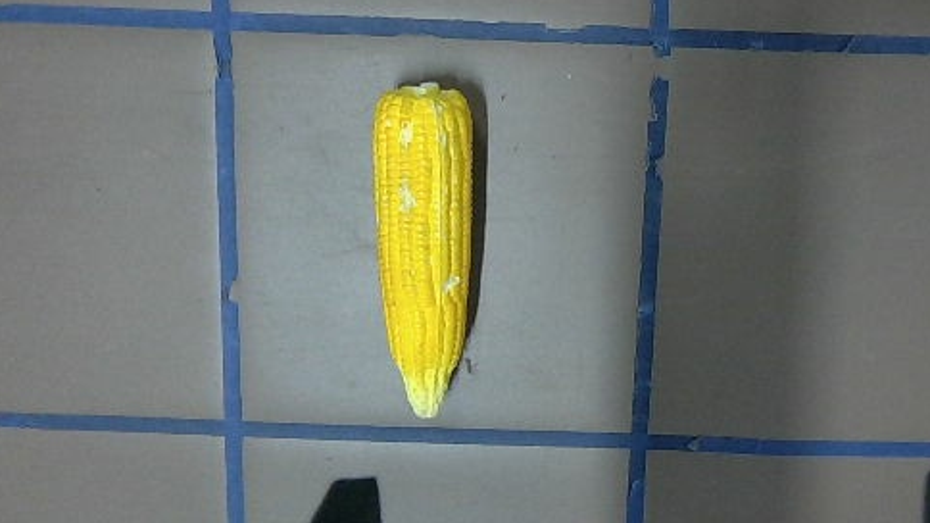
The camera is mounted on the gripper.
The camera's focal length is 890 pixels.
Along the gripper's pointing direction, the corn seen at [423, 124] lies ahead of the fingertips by 0.291 m.
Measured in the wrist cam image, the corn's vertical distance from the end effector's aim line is 0.051 m up.
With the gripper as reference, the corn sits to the left.
